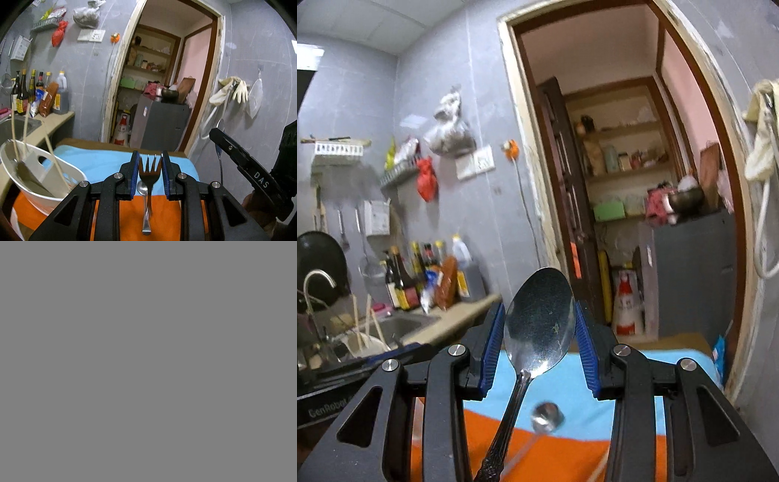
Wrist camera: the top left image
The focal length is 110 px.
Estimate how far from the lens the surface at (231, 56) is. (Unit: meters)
0.667m, roughly.
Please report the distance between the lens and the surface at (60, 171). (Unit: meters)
0.122m from the camera.
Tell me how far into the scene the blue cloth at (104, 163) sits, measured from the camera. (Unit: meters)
It's 0.293m away.
